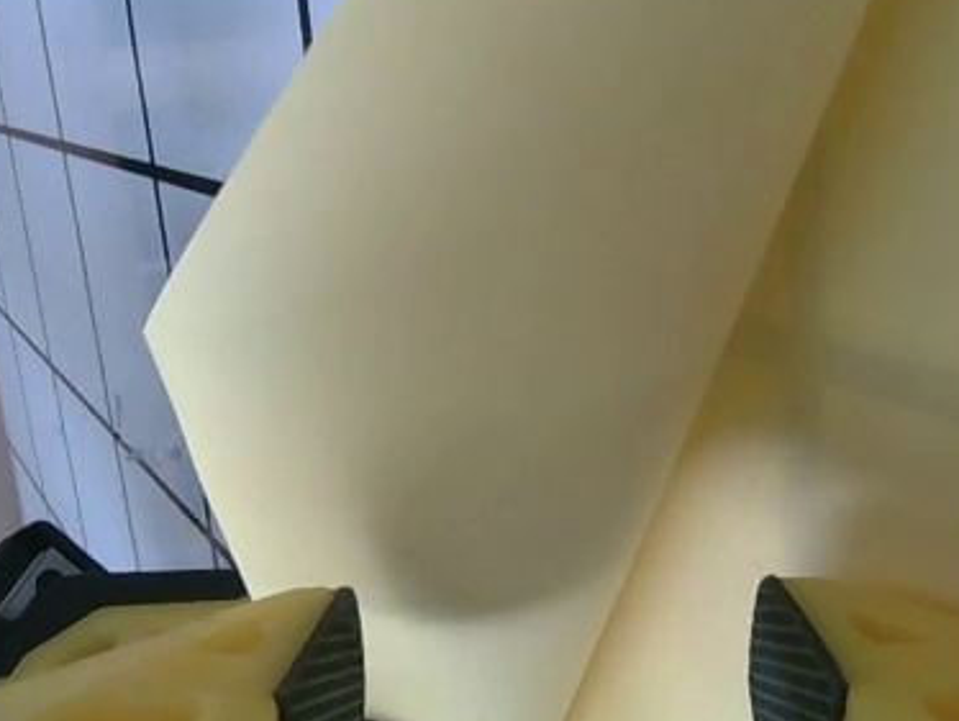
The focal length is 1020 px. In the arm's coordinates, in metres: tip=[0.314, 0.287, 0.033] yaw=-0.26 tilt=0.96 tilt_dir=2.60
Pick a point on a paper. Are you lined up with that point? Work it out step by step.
Paper: pixel (565, 301)
Spot straight below the gripper: (732, 559)
Offset right in the picture ~ -0.006 m
Offset up in the picture ~ 0.030 m
Picture right, in the arm's axes = (cos(yaw), sin(yaw)) = (cos(-0.26), sin(-0.26)) = (0.966, -0.257)
Picture up, in the arm's axes = (-sin(yaw), cos(yaw)) = (0.257, 0.966)
Move = offset right * picture right + offset up * picture up = -0.006 * (0.966, -0.257) + 0.030 * (0.257, 0.966) = (0.002, 0.031) m
New position = tip + move = (0.314, 0.287) + (0.002, 0.031) = (0.316, 0.318) m
Length of the move = sqrt(0.002**2 + 0.031**2) = 0.031 m
Lined up (within 0.02 m)? 0.031 >= 0.02, so no
